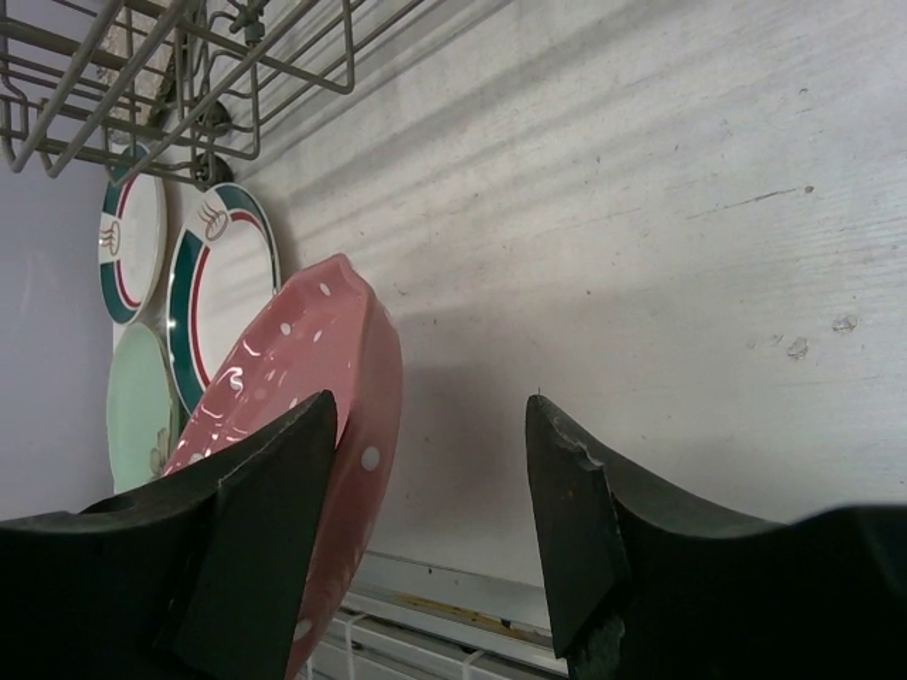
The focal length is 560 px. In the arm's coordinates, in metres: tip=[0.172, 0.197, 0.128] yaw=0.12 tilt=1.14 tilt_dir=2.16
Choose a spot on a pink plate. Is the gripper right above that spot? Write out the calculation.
Pink plate: pixel (326, 336)
Where the gripper would land: (633, 401)
Error right in the image ≈ -0.097 m
Error up in the image ≈ 0.027 m
Image right, in the arm's axes = (cos(yaw), sin(yaw)) = (cos(0.12), sin(0.12)) = (0.993, 0.120)
Image up, in the arm's axes = (-sin(yaw), cos(yaw)) = (-0.120, 0.993)
Move = error right × image right + error up × image up = -0.097 × (0.993, 0.120) + 0.027 × (-0.120, 0.993) = (-0.100, 0.015) m
New position = tip + move = (0.172, 0.197) + (-0.100, 0.015) = (0.072, 0.212) m
Length of the move = √((-0.100)² + 0.015²) = 0.101 m
Lined up (within 0.02 m)? 0.101 ≥ 0.02, so no
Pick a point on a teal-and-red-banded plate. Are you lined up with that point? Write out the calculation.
Teal-and-red-banded plate: pixel (224, 268)
Where the gripper would land: (633, 401)
Error right in the image ≈ -0.364 m
Error up in the image ≈ 0.103 m
Image right, in the arm's axes = (cos(yaw), sin(yaw)) = (cos(0.12), sin(0.12)) = (0.993, 0.120)
Image up, in the arm's axes = (-sin(yaw), cos(yaw)) = (-0.120, 0.993)
Move = error right × image right + error up × image up = -0.364 × (0.993, 0.120) + 0.103 × (-0.120, 0.993) = (-0.374, 0.059) m
New position = tip + move = (0.172, 0.197) + (-0.374, 0.059) = (-0.202, 0.256) m
Length of the move = √((-0.374)² + 0.059²) = 0.379 m
Lined up (within 0.02 m)? 0.379 ≥ 0.02, so no
